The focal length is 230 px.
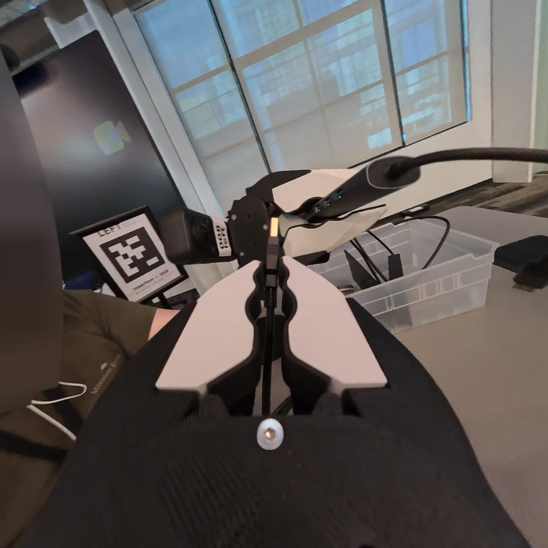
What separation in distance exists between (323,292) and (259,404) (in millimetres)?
301

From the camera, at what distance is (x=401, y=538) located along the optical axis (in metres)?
0.037

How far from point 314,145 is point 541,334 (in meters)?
2.823

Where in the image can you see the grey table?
(474, 370)

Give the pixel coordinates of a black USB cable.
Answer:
[267,341]

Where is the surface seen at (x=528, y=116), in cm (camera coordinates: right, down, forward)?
(241.8, -149.6, 218.5)

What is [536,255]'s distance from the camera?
1.278 feet

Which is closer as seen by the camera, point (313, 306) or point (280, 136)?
point (313, 306)

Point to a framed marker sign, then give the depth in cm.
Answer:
(133, 255), 81.2 cm

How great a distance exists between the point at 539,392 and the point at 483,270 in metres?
0.146

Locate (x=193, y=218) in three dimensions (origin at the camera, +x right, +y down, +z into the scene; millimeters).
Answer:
(-66, -46, 188)

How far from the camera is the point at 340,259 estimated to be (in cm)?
50.8

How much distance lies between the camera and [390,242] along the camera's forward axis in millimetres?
492

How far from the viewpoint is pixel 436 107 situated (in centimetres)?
252.3

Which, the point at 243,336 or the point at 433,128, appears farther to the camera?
the point at 433,128

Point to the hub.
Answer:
(364, 189)

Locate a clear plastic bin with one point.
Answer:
(415,284)

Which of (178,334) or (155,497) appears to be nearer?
(155,497)

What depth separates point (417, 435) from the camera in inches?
2.11

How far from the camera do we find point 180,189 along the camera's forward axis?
98.97 inches

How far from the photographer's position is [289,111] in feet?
8.227

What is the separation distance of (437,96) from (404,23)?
75.7cm
